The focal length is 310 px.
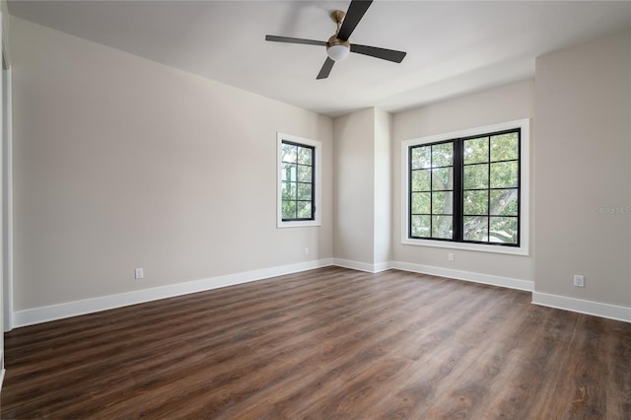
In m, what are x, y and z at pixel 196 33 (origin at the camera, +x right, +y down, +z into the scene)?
(-1.21, -1.80, 3.14)

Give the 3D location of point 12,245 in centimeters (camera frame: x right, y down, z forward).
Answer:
(-283, 34, 288)

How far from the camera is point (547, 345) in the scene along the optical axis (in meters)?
2.54

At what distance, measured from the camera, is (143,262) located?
12.0ft

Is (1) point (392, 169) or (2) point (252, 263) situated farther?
(1) point (392, 169)

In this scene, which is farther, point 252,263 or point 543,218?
point 252,263

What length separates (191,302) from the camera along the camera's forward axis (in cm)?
370

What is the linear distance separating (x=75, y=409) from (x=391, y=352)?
6.79ft

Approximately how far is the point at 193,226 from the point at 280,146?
76.7 inches

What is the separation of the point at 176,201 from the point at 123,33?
6.18 feet

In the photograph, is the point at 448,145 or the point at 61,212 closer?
the point at 61,212

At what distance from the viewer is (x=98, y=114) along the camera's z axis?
3.38 m

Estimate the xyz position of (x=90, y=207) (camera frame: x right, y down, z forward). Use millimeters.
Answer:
(-2412, -26, 3309)

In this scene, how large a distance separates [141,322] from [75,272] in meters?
0.93

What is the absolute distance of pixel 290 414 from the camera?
1.70 m

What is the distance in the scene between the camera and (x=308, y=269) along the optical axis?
5590mm

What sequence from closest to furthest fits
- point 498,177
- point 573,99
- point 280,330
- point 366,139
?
point 280,330, point 573,99, point 498,177, point 366,139

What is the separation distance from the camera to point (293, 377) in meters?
2.08

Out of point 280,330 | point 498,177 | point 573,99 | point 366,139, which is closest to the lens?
point 280,330

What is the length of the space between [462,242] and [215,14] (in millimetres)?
4524

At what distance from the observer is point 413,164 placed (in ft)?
18.4

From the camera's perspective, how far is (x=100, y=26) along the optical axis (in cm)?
303

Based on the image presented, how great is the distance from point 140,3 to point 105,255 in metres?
2.54
